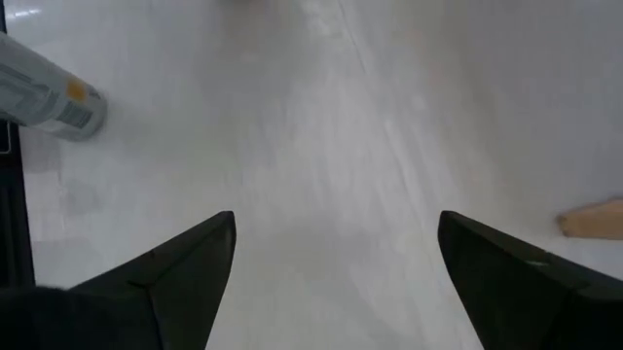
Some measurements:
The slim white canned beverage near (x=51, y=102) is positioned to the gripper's left.
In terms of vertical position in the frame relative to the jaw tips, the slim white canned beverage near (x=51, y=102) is further up.
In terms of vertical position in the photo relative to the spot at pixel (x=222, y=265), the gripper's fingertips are further up.
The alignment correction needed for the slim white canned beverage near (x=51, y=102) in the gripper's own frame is 0.213 m left and 0.023 m up.
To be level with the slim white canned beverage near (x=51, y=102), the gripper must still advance 0.151 m.
